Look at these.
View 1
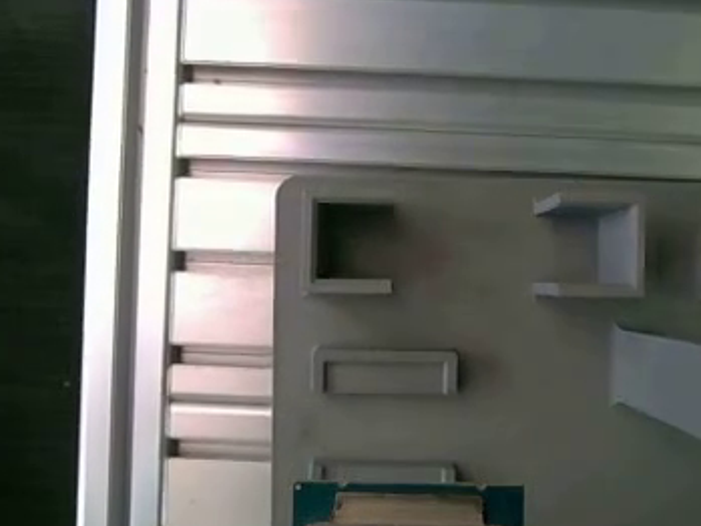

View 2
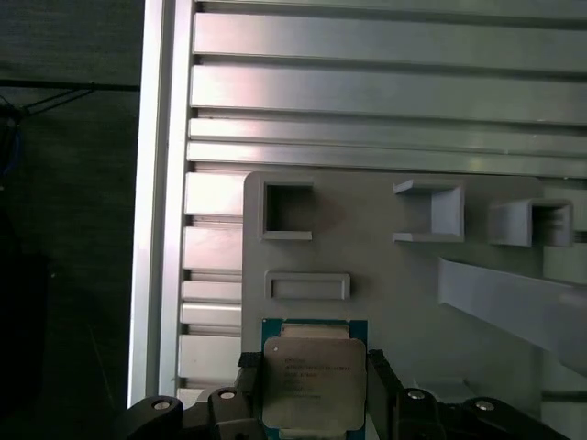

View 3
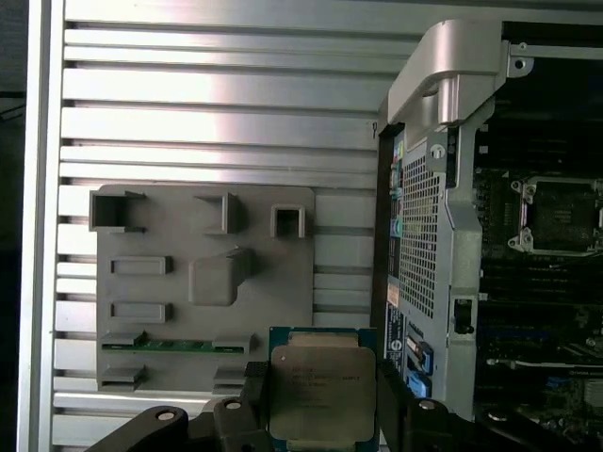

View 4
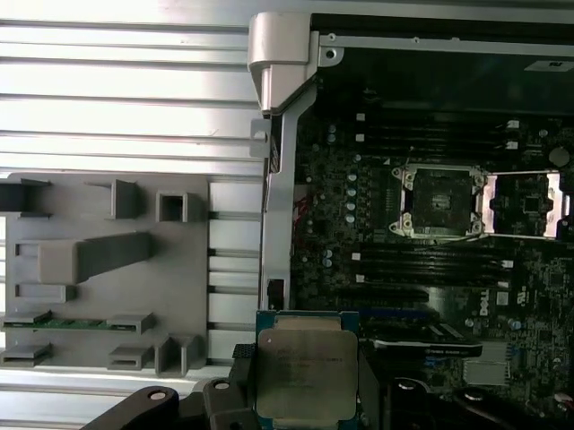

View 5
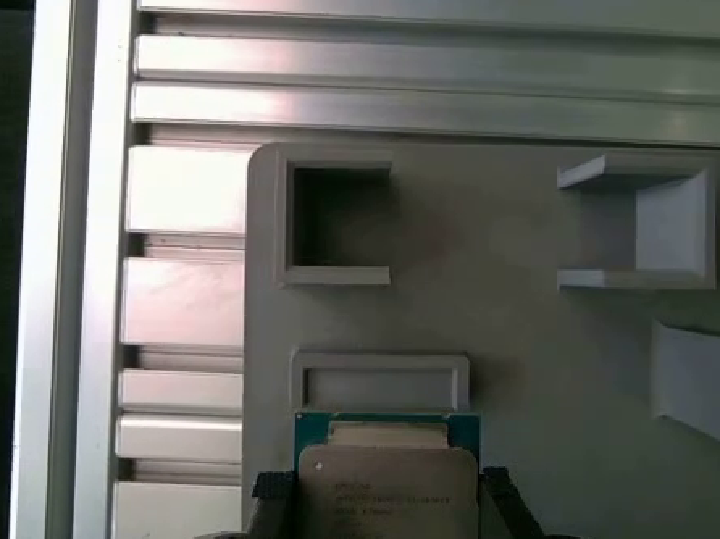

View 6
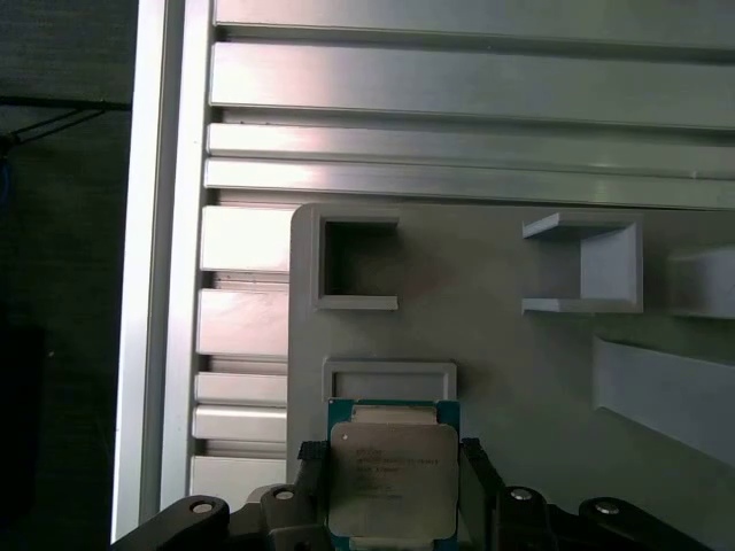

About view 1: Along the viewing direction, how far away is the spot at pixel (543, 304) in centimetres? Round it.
It's 33 cm away.

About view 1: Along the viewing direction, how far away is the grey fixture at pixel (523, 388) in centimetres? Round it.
Looks like 33 cm.

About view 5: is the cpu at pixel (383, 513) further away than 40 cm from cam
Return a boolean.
false

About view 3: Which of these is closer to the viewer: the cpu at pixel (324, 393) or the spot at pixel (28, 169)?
It looks like the cpu at pixel (324, 393) is nearer.

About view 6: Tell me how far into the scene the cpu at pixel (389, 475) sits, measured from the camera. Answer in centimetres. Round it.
It's roughly 15 cm from the lens.

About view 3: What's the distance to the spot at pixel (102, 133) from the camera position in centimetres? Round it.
About 38 cm from the camera.

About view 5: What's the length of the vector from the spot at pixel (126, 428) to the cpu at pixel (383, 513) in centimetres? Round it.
12 cm

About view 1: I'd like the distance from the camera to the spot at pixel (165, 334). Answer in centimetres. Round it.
34 cm, roughly.

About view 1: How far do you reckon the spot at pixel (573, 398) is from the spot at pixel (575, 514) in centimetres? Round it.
roughly 5 cm

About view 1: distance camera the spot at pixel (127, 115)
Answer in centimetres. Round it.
34 cm.

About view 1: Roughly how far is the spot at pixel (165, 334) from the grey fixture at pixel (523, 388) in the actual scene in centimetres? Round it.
Around 15 cm.

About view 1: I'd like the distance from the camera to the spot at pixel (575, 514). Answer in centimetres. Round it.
33 cm.

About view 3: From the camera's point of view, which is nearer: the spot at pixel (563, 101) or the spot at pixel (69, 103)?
Closer: the spot at pixel (563, 101)

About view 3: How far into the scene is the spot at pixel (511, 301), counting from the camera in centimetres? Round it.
About 36 cm.

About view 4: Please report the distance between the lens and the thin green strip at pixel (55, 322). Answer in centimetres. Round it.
36 cm from the camera.

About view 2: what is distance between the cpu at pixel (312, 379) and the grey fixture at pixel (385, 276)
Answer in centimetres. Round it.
About 13 cm.

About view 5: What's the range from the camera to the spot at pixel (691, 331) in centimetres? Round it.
Its depth is about 21 cm.

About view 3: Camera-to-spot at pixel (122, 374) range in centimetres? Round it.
About 36 cm from the camera.

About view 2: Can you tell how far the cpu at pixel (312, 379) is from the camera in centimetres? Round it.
I'd estimate 15 cm.

